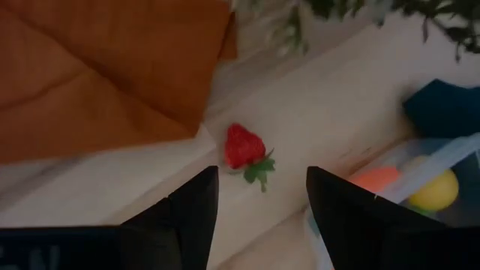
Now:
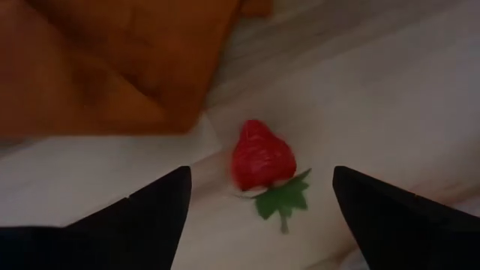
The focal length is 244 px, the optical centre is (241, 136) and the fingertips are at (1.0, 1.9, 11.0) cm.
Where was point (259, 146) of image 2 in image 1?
[241, 139]
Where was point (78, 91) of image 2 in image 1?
[130, 120]
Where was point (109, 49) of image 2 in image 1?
[140, 90]
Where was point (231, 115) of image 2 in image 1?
[220, 123]
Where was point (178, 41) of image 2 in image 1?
[182, 81]
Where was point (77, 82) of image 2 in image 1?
[129, 115]
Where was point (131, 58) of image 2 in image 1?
[154, 95]
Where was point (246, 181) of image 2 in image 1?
[235, 163]
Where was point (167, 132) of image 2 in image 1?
[183, 138]
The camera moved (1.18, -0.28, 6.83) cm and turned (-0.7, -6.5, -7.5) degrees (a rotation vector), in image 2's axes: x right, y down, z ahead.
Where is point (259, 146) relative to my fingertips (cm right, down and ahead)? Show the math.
Match in image 1: (241, 139)
Lens distortion: small, but there's too little parallax to triangulate reliably
Estimated depth ~ 11.0 cm
Right of the camera = (x - centre x) * depth / focal length = (259 - 241) * 11.0 / 244 = 0.8 cm
Down from the camera = (y - centre y) * depth / focal length = (146 - 136) * 11.0 / 244 = 0.5 cm
From the fingertips = (right, down, depth) - fingertips = (0.8, 0.5, 11.0) - (1.0, 1.9, 11.0) = (-0.2, -1.4, 0.0) cm
Would closing now pinch that exact spot? maybe
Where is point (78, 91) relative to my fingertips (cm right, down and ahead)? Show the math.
Match in image 1: (130, 120)
Lens distortion: small
With the camera's turn undone = (130, 120) rotated by (0.7, 6.5, 7.5) degrees = (165, 106)
Disparity in x = 165 - 78 = 87 px
Pixels from centre = 165 - 241 = -76 px
Depth = (focal length * move right - pixels from centre * move ahead) / disparity = (244 * 1.18 - (-76) * 6.83) / 87 = (287.92 - (-519.08)) / 87 = 807 / 87 = 9.3 cm
Right of the camera = (x - centre x) * depth / focal length = (78 - 241) * 9.3 / 244 = -6.2 cm
Down from the camera = (y - centre y) * depth / focal length = (91 - 136) * 9.3 / 244 = -1.7 cm
From the fingertips = (right, down, depth) - fingertips = (-6.2, -1.7, 9.3) - (1.0, 1.9, 11.0) = (-7.2, -3.6, -1.7) cm
Would closing now pinch that exact spot? no
